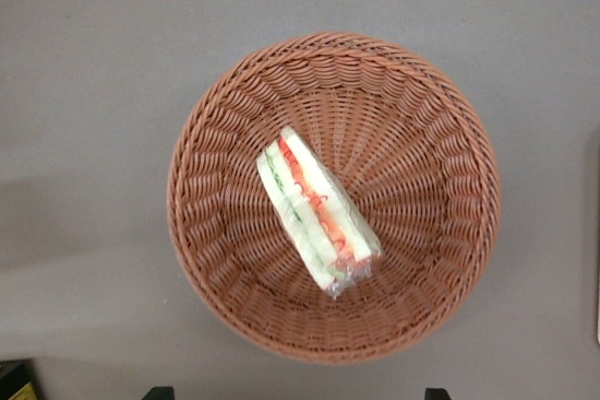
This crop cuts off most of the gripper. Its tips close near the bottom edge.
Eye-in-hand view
how far should the hand go to the side and up or down to be in front of the basket seen at (386, 120)
Answer in cm. Format: JSON Positive means right and down. -> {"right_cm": 6.1, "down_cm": -13.9}
Question for the scene: gripper goes 11 cm ahead in its facing direction — is the basket seen at (386, 120) still beyond it? Format: JSON -> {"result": true}
